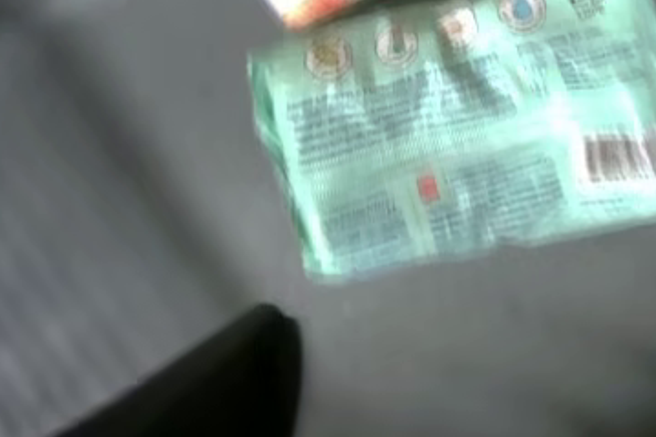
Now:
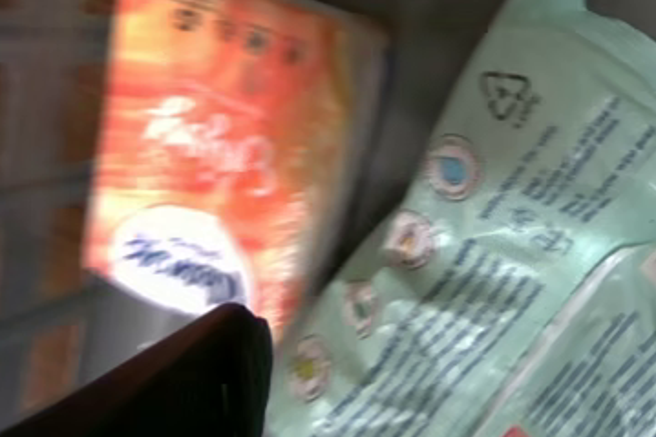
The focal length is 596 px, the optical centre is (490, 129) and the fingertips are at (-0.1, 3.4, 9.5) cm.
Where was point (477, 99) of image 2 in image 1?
out of view
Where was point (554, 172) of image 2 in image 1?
[580, 53]
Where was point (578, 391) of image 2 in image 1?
[489, 180]
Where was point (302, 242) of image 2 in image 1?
out of view
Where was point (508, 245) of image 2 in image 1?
[515, 74]
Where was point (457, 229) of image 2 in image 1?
[493, 44]
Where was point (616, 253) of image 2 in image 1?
[568, 119]
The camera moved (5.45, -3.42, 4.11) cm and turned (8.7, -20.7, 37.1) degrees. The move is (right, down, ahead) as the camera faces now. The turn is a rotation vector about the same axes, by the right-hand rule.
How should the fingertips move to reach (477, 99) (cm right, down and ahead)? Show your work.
Same point in image 1: out of view, so can't triangulate
Depth by eye ≈ 11.2 cm
Right of the camera = (x − centre x) × depth ÷ focal length = (477 − 490) × 11.2 ÷ 596 = -0.2 cm
Down from the camera = (y − centre y) × depth ÷ focal length = (99 − 129) × 11.2 ÷ 596 = -0.6 cm
Offset = (right, down, depth) − fingertips = (-0.2, -0.6, 11.2) − (-0.1, 3.4, 9.5) = (-0.1, -4.0, 1.7) cm
Is that point where the fingertips would close? no
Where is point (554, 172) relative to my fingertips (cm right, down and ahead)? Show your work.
Same point in image 1: (580, 53)
Lens distortion: small
With the camera's turn undone = (580, 53) rotated by (-8.7, 20.7, -37.1) degrees = (760, 20)
Shift in x = 760 − 554 = 206 px
Pixels from centre = 760 − 490 = 270 px
Depth = (focal length × move right − pixels from centre × move ahead) ÷ shift = (596 × 5.45 − 270 × 4.11) ÷ 206 = (3248.2 − 1109.7) ÷ 206 = 2138.5 ÷ 206 = 10.4 cm
Right of the camera = (x − centre x) × depth ÷ focal length = (554 − 490) × 10.4 ÷ 596 = 1.1 cm
Down from the camera = (y − centre y) × depth ÷ focal length = (172 − 129) × 10.4 ÷ 596 = 0.8 cm
Offset = (right, down, depth) − fingertips = (1.1, 0.8, 10.4) − (-0.1, 3.4, 9.5) = (1.2, -2.6, 0.9) cm
Is that point where the fingertips would close? no
